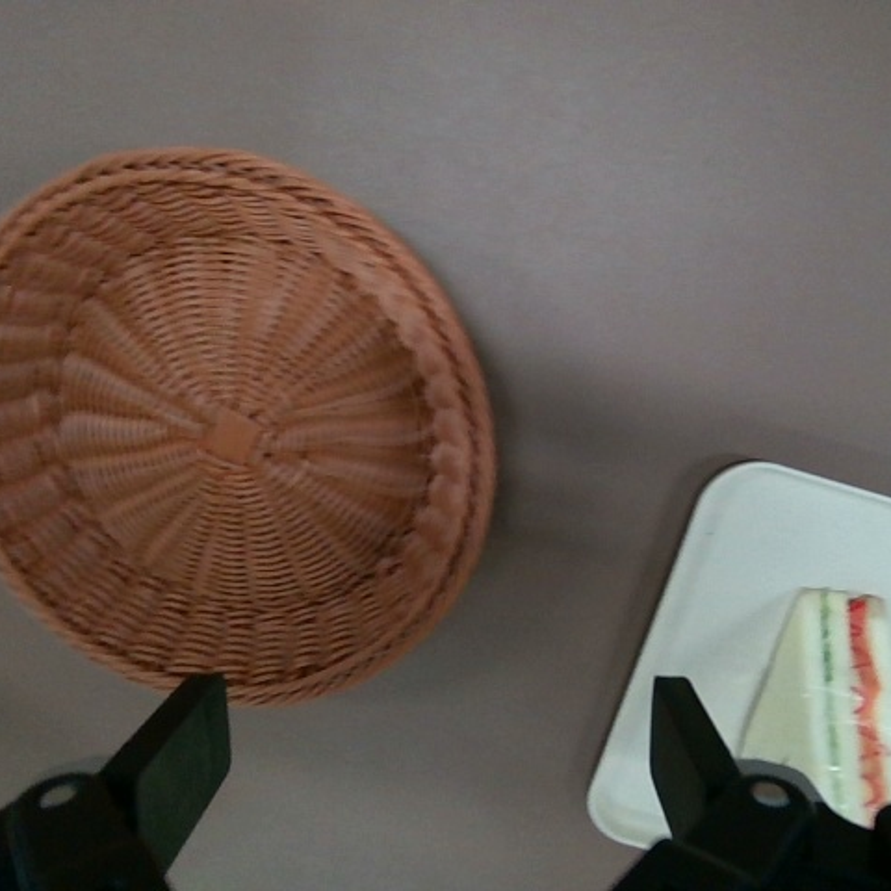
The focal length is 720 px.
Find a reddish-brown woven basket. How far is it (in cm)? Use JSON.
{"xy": [216, 409], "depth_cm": 39.9}
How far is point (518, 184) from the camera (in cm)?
37.5
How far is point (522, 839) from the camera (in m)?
0.480
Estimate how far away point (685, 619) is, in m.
0.429
